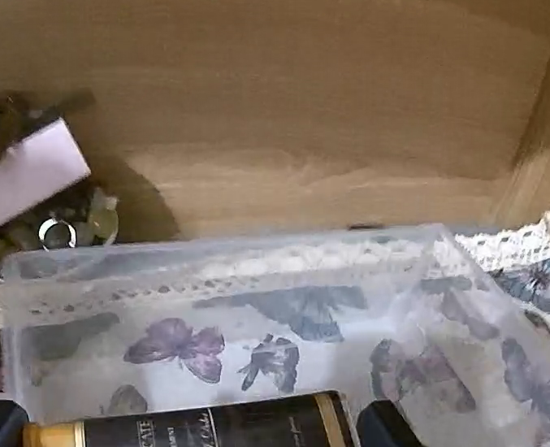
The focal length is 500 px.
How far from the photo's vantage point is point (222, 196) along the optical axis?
395 millimetres

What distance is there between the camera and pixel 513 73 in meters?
0.434

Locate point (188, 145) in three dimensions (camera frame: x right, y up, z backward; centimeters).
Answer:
(-6.2, 5.8, -35.7)

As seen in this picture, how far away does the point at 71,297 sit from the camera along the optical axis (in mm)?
252

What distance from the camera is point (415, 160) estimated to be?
0.453 meters

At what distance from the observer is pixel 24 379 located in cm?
16.3

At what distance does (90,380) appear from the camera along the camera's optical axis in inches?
9.56

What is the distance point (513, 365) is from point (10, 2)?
365mm

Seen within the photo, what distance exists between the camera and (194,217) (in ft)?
1.296

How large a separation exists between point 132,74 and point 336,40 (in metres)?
0.150

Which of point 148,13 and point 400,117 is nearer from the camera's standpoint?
point 148,13

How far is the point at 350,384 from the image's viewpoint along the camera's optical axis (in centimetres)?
28.7

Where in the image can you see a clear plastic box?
(513,379)

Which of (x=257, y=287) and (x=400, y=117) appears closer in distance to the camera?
(x=257, y=287)

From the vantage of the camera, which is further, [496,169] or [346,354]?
[496,169]

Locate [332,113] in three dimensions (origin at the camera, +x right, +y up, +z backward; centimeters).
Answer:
(4.7, 8.7, -39.1)

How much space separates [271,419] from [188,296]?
0.680 feet

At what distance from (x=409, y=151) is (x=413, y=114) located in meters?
0.038
